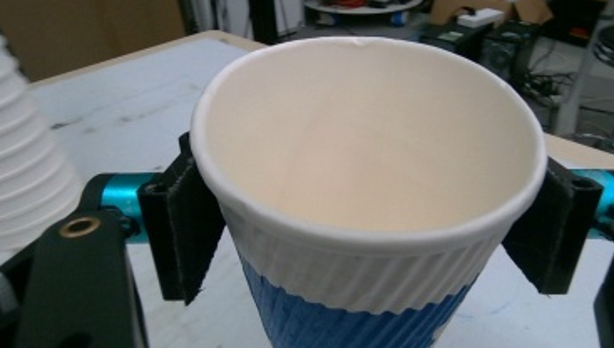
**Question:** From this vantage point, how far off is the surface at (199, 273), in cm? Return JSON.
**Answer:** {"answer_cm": 8.9}

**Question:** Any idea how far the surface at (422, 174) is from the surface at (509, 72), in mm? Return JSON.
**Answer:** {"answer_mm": 1705}

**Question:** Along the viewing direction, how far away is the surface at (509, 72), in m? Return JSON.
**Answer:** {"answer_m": 1.527}

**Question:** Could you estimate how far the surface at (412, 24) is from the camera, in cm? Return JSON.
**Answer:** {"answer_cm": 290.5}

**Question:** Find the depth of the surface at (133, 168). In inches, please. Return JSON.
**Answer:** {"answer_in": 13.6}

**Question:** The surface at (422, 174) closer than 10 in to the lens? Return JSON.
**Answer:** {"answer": true}

